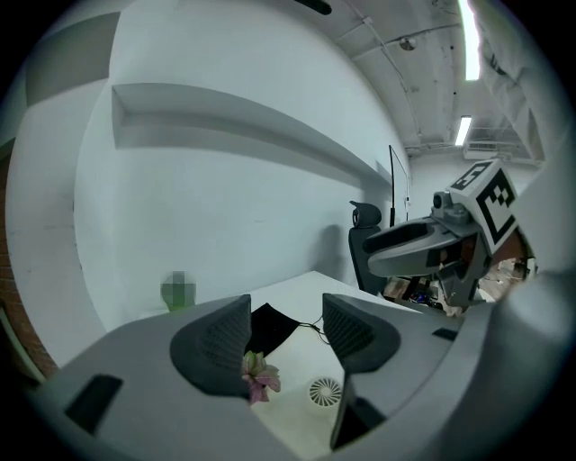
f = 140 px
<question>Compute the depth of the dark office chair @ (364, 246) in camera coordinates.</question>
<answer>18.8 cm.</answer>
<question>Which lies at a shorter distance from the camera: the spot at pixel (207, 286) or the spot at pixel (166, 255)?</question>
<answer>The spot at pixel (166, 255).</answer>
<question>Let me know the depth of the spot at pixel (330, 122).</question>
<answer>60.4 cm.</answer>
